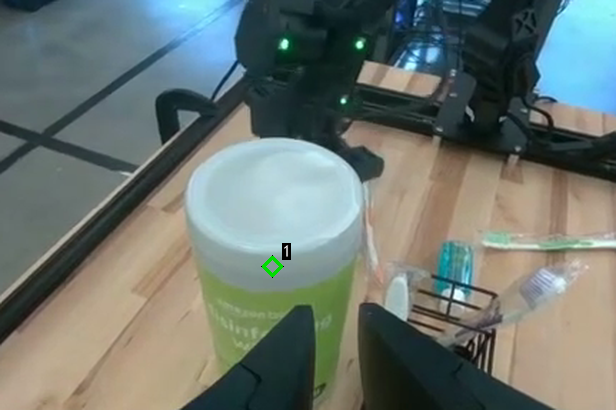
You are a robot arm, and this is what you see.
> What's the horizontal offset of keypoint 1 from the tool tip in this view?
24 millimetres left
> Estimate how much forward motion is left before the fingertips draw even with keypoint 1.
128 millimetres
